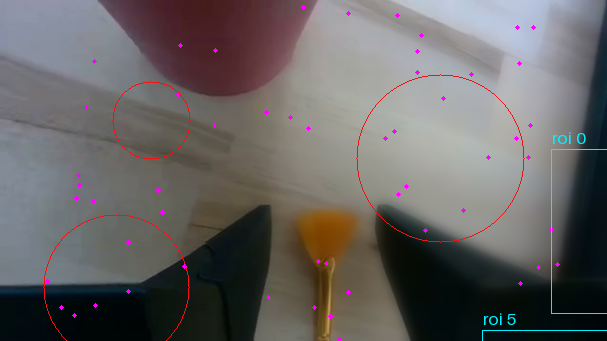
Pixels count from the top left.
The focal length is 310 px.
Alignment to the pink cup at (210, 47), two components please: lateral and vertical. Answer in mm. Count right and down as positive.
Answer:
[-32, -57]
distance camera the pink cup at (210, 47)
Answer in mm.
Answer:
71
